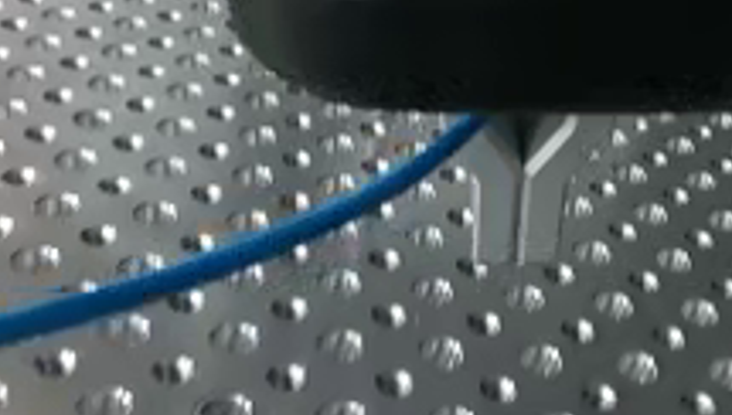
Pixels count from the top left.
Report the depth value at the spot at [86, 250]. (Unit: centimeters) 21.6
How far is the spot at [335, 236] from me, looking through this camera? (Unit: centimeters) 23.1
How far back from the lens is the spot at [260, 297]? (Unit: centimeters) 21.0
